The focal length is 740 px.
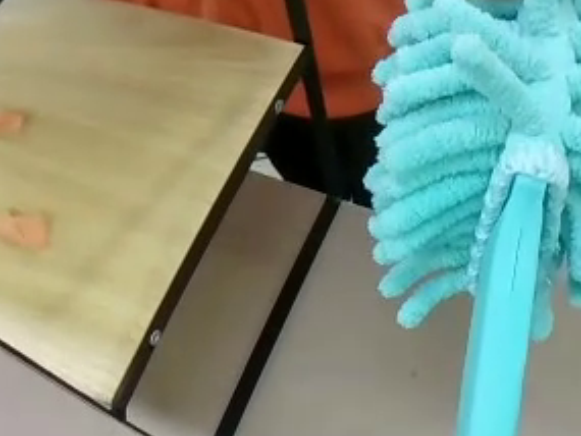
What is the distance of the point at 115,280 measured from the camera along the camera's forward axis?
0.32 metres

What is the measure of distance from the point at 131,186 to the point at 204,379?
170 millimetres

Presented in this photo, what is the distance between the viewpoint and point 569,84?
14.3 centimetres

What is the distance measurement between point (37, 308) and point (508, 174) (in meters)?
0.25

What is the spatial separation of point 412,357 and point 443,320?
3.1 centimetres

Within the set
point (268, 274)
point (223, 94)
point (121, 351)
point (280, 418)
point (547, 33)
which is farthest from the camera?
point (268, 274)

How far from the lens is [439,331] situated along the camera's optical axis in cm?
45.3

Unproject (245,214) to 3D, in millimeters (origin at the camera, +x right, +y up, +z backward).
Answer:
(-32, 2, -515)

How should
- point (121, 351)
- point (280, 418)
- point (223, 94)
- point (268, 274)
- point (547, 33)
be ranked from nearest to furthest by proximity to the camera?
1. point (547, 33)
2. point (121, 351)
3. point (223, 94)
4. point (280, 418)
5. point (268, 274)

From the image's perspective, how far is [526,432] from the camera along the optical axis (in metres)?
0.41

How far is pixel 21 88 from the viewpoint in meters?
0.39

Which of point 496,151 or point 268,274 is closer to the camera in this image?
point 496,151

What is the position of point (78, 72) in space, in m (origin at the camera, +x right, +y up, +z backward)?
(-0.116, 0.080, -0.385)

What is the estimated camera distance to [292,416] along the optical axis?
1.455ft

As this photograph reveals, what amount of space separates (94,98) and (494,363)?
0.29m

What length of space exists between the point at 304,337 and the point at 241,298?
51 millimetres

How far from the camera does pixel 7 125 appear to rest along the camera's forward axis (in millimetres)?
377

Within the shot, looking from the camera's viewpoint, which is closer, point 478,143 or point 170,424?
point 478,143

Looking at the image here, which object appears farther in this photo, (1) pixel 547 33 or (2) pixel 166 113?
(2) pixel 166 113

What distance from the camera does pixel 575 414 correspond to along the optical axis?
1.358ft

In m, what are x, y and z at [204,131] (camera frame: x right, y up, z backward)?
(-0.041, 0.042, -0.351)

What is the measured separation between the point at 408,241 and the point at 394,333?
30.8 cm

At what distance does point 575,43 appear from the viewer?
0.476 ft
